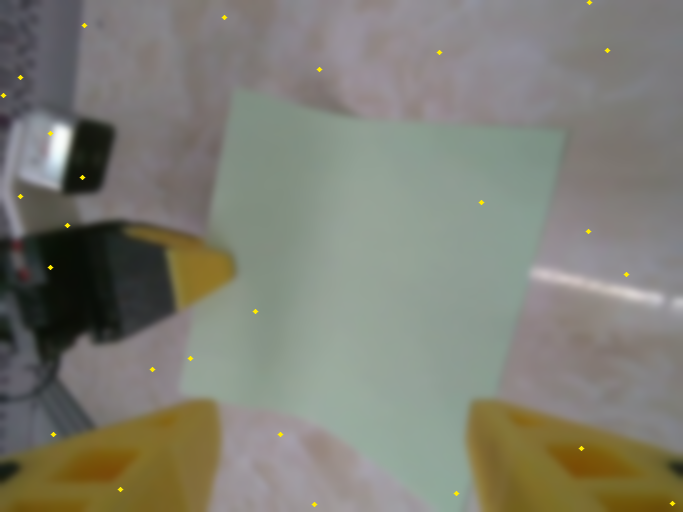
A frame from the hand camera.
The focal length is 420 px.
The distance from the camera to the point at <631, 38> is 165 millimeters.
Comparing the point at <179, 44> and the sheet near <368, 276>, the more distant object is the point at <179, 44>.
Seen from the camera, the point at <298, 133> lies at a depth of 261 millimeters.
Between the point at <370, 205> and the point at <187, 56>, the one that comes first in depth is the point at <370, 205>.
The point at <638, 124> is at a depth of 163 millimeters.
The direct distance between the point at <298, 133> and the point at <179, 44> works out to 221 millimeters.
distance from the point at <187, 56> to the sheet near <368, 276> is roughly 288 millimeters
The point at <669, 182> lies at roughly 156 millimeters from the camera.
